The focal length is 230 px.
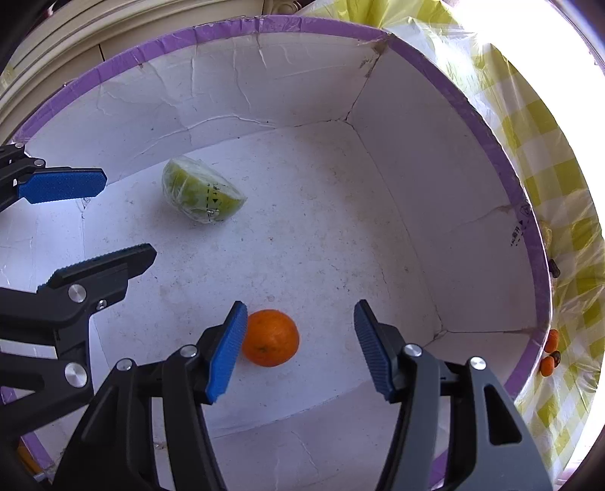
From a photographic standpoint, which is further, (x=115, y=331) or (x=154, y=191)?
(x=154, y=191)

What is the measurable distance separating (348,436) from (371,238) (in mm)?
153

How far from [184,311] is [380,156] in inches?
8.47

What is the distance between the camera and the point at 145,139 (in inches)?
5.70

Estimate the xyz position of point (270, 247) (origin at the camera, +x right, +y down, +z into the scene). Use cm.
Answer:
(-2.3, -0.1, 17.6)

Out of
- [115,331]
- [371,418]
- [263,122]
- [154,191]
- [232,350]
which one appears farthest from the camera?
[263,122]

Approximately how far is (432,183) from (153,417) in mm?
296

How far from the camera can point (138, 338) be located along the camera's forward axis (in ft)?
0.455

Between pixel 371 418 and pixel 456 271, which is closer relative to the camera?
pixel 371 418

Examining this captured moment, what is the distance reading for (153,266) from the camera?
15.5 cm

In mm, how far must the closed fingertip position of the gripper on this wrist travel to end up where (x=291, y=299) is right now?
41

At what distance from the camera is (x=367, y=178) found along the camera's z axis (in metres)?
0.207

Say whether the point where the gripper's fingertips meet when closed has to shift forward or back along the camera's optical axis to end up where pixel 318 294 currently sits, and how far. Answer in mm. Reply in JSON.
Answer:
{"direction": "forward", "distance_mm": 44}

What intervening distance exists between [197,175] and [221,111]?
0.077m

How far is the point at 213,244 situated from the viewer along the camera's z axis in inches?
6.64

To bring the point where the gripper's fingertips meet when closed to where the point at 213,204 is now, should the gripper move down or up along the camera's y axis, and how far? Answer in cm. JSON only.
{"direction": "up", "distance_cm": 6.4}

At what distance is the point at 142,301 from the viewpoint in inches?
5.79

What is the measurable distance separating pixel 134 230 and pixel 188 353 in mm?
141

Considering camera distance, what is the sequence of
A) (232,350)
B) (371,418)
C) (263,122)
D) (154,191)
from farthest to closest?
(263,122)
(154,191)
(371,418)
(232,350)

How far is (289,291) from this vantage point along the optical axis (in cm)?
17.0

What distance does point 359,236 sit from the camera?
0.191m

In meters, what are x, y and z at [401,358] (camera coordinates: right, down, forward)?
(0.036, 0.040, 0.072)

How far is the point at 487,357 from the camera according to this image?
10.9 centimetres

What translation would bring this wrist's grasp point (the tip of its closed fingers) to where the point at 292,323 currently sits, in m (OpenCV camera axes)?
(-0.007, 0.011, 0.013)

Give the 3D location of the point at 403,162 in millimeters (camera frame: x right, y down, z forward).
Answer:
(89, -75, 180)

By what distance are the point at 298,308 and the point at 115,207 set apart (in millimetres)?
183

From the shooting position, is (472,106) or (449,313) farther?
(449,313)
